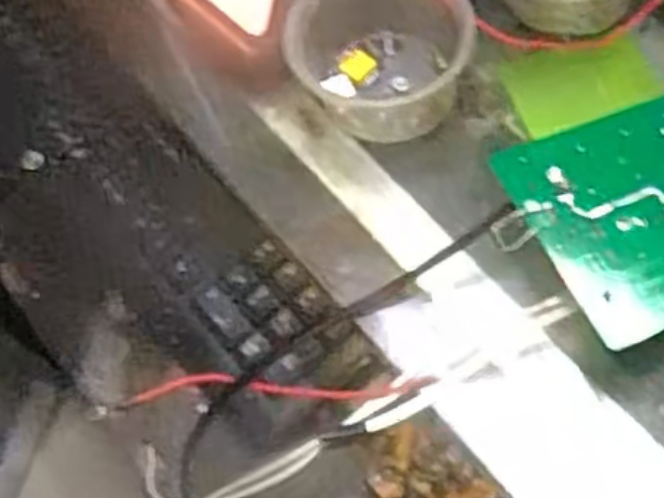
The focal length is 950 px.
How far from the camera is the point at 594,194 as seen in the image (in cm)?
35.8

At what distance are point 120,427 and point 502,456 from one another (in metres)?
0.97

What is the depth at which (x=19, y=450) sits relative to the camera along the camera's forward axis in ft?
4.10

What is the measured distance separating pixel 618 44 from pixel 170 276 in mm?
267

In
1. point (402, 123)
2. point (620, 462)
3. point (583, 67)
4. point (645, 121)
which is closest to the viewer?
point (620, 462)

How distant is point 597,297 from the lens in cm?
33.7

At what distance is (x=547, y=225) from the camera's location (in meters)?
0.35

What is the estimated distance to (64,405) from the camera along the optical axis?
1.23m

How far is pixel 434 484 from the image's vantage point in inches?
18.06

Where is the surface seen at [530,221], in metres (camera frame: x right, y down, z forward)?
(0.074, -0.010, 0.349)

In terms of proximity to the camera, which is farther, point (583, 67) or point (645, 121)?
point (583, 67)

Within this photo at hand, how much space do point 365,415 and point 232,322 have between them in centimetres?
17.1

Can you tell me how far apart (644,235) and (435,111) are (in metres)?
0.11

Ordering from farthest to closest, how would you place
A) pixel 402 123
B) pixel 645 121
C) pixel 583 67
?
pixel 583 67, pixel 402 123, pixel 645 121

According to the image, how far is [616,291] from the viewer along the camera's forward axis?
1.102ft

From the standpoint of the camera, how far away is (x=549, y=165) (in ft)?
1.20

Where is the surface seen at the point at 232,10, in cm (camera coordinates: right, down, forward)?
(-4.3, -10.6, 43.6)

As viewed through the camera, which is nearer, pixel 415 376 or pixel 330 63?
pixel 415 376

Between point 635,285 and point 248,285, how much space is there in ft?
0.78

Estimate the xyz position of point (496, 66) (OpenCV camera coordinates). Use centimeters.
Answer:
(8.2, -9.1, 46.7)

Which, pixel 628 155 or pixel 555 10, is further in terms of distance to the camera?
pixel 555 10

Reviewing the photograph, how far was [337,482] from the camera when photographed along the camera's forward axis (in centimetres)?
47.3
